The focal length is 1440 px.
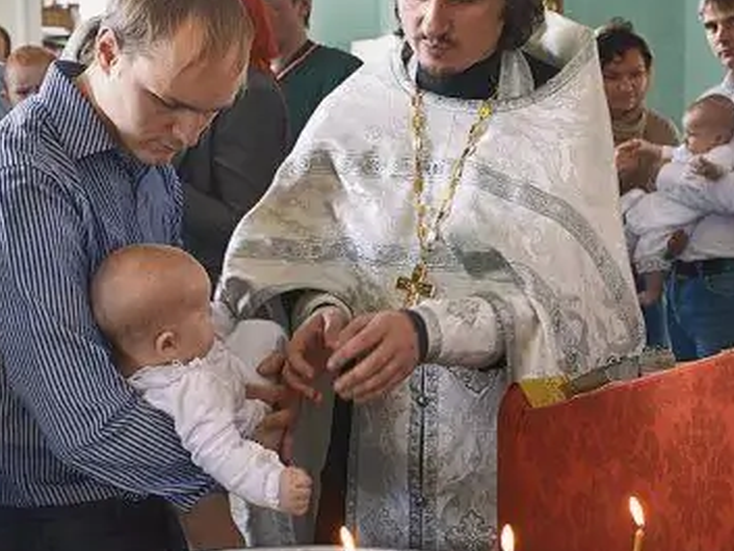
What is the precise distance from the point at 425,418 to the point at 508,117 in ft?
1.48

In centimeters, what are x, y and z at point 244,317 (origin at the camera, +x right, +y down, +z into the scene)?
(-18, 6, 211)

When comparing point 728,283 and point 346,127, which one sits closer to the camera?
point 346,127

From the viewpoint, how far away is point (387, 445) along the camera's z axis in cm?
212

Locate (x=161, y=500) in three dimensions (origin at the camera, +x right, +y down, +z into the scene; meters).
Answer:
(-0.25, 0.27, 1.72)

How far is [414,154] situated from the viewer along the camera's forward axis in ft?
7.02

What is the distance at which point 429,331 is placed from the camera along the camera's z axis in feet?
6.14

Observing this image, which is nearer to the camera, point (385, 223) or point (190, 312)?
point (190, 312)

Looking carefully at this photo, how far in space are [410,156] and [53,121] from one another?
0.68 metres

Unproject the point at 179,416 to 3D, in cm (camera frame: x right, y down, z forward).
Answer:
(-21, 16, 159)

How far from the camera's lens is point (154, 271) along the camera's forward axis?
5.23 ft

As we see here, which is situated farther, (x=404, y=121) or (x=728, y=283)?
(x=728, y=283)

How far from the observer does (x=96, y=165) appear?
1641 mm

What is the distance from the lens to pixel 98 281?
160 centimetres

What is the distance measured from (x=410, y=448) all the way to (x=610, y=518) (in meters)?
0.56

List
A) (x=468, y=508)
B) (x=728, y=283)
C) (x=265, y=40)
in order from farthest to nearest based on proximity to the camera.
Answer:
(x=728, y=283)
(x=265, y=40)
(x=468, y=508)

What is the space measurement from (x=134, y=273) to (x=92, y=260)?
0.18 ft

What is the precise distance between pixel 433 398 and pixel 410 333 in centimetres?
28

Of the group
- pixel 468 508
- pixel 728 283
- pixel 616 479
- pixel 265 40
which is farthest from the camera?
pixel 728 283

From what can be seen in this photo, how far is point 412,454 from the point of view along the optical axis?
2096 mm

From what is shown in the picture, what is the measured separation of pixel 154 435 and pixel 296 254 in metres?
0.68

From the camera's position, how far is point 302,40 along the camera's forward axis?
3858 mm

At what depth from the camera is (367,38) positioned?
837 cm
